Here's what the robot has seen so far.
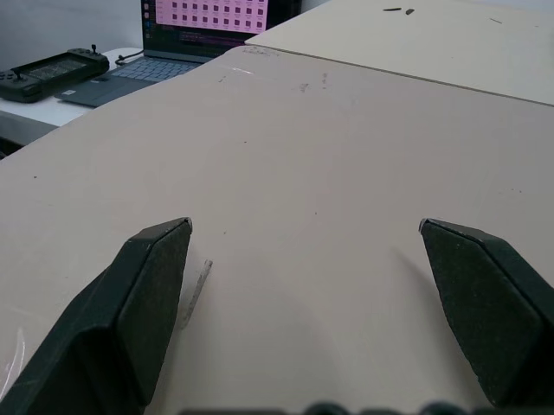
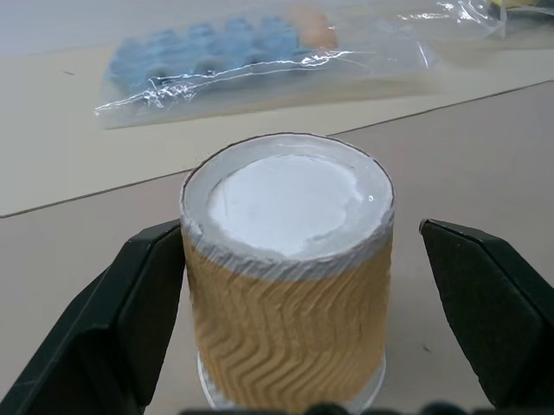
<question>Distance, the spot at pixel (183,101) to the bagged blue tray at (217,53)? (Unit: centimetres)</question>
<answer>6.0</answer>
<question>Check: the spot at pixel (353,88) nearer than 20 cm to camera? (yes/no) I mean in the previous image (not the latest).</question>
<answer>no</answer>
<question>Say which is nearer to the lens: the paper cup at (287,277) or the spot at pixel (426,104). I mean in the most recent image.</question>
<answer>paper cup at (287,277)</answer>
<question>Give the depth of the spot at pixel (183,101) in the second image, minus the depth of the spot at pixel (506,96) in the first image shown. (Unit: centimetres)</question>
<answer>6.5</answer>
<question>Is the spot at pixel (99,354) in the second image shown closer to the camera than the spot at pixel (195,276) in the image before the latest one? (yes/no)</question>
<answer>yes</answer>
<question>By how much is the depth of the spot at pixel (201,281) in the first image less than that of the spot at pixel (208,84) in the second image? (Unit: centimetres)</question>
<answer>20.3</answer>
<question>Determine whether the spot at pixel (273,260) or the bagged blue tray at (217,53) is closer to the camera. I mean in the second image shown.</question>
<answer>spot at pixel (273,260)</answer>
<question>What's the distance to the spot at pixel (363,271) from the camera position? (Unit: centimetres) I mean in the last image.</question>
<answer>7.6</answer>
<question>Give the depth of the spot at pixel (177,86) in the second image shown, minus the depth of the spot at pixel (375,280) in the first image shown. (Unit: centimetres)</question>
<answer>19.7</answer>
